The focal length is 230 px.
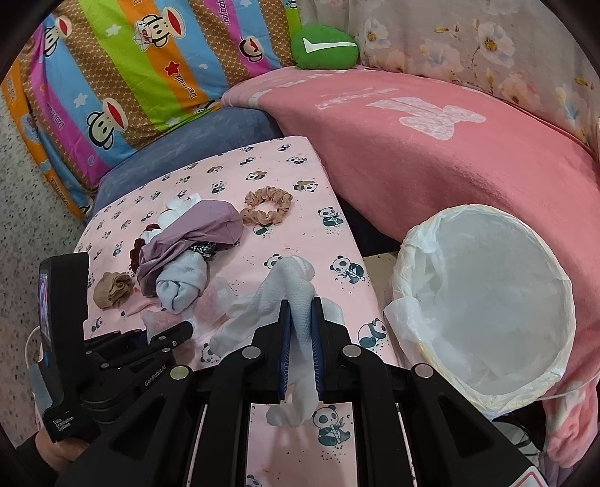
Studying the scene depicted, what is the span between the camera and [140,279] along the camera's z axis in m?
0.210

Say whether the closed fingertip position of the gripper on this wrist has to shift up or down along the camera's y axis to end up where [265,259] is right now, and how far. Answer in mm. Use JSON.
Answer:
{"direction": "up", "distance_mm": 29}

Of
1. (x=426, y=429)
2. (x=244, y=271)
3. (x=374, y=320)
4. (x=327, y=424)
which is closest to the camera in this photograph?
(x=426, y=429)

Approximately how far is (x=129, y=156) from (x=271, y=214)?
0.937 meters

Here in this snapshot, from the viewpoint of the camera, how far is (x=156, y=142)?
2.562 feet

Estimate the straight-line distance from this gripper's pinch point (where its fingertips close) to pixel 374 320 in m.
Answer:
0.092

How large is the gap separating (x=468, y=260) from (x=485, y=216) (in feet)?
0.275

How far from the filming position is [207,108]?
879 mm

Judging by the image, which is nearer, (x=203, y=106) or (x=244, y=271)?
(x=244, y=271)

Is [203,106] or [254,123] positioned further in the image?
[203,106]

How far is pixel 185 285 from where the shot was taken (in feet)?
0.691

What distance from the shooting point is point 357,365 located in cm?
7.1

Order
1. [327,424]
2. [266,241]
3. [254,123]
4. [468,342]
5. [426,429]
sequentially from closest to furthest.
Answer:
[426,429] → [327,424] → [266,241] → [468,342] → [254,123]

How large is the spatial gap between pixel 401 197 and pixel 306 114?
313mm

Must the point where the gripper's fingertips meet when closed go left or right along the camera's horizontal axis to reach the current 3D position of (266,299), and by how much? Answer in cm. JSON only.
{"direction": "left", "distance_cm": 2.0}

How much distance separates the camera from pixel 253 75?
87.9 centimetres

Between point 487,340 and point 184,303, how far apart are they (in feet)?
1.489

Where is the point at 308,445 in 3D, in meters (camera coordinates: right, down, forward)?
(0.006, 0.149, 0.133)

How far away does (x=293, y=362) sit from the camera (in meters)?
0.131

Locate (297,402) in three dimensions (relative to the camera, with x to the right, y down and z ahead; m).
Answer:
(-0.002, 0.094, 0.124)

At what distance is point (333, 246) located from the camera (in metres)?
0.253

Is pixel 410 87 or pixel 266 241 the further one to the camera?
pixel 410 87

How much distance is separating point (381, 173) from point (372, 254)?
23.2 centimetres

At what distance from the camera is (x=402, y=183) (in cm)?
37.6

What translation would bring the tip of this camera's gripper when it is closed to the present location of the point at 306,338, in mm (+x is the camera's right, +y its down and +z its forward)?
(2, 12, -6)

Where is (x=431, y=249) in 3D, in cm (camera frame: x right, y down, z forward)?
(13.0, -0.3, 20.8)

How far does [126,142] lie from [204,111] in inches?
15.39
